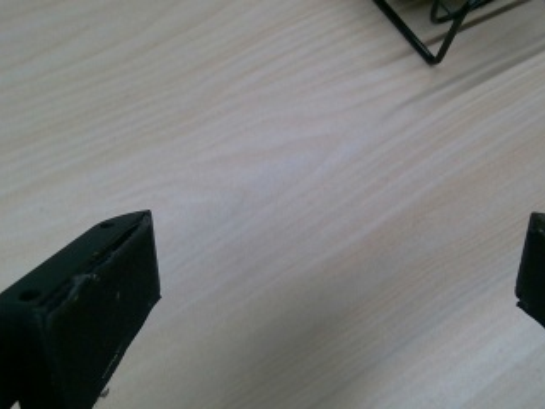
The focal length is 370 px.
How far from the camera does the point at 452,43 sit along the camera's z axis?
8.59 inches

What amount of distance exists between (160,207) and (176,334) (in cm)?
6.0

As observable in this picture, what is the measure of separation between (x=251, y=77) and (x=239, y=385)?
15.8cm

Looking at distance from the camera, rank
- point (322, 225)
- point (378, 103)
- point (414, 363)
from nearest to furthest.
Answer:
point (414, 363), point (322, 225), point (378, 103)

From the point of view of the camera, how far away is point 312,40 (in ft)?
0.72

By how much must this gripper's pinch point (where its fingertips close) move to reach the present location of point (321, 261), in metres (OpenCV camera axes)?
(0.004, 0.019, 0.059)

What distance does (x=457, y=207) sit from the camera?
0.18 m

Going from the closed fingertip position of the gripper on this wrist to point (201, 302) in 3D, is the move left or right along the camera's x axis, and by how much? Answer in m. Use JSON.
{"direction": "left", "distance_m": 0.050}

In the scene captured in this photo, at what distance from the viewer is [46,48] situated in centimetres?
22.2

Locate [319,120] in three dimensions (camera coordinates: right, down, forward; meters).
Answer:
(0.026, -0.046, 0.200)

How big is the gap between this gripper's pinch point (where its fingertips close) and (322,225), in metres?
0.07

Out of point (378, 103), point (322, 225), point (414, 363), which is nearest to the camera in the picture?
point (414, 363)

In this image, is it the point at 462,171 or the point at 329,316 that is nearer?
the point at 329,316

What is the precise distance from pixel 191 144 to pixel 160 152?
1.6 cm

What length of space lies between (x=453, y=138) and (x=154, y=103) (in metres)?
0.16

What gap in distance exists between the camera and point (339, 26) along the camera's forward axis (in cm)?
22.4

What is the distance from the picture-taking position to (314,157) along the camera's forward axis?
0.629 ft

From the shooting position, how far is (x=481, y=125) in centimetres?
19.6

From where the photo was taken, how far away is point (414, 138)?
0.637 ft

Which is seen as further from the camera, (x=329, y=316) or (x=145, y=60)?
(x=145, y=60)

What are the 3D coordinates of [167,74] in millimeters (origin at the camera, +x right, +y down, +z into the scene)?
(-59, -74, 214)

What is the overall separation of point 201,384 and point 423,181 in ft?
0.46

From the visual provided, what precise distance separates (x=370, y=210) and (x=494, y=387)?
3.67 inches

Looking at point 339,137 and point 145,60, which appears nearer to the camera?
point 339,137

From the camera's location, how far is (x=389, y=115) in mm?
200

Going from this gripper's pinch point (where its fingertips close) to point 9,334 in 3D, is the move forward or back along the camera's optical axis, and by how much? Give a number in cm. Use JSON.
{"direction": "back", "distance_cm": 5.3}

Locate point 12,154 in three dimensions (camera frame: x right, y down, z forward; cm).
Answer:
(-13.1, -2.5, 19.7)
